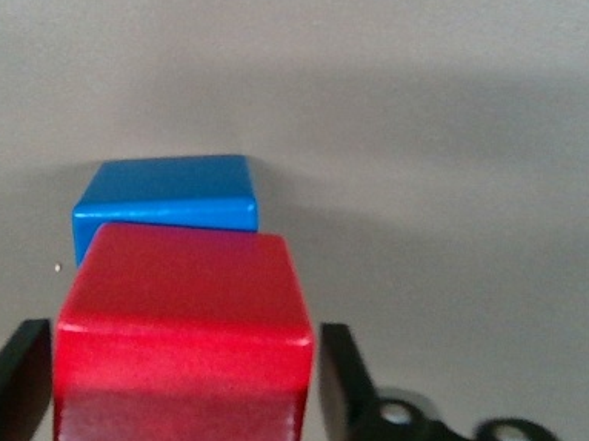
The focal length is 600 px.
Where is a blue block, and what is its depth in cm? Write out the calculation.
Location: (186, 191)
Edge pixels: (72, 217), (251, 183)
Apparent span = √((251 - 72)² + (217 - 183)²) = 182 px
Real span ≈ 5.1 cm
Depth = focal length × real span / apparent span = 600 × 5.1 / 182 = 16.8 cm
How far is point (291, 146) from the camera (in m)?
0.205
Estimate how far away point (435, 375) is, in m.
0.225
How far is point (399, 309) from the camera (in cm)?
21.9
